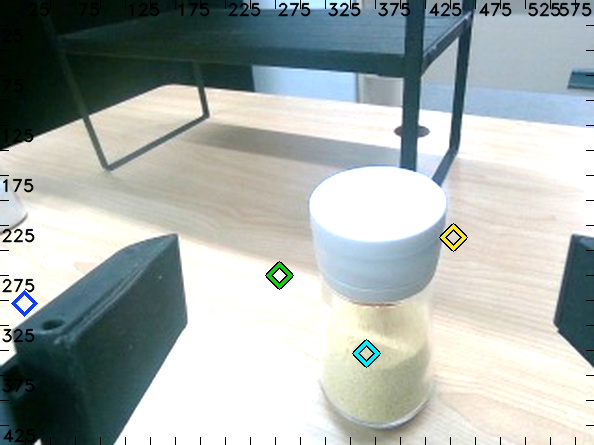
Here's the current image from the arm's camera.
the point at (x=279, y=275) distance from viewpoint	418 mm.
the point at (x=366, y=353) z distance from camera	243 mm.
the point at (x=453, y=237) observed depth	439 mm.
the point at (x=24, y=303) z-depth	422 mm.
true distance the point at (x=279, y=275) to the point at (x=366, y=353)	186 mm.
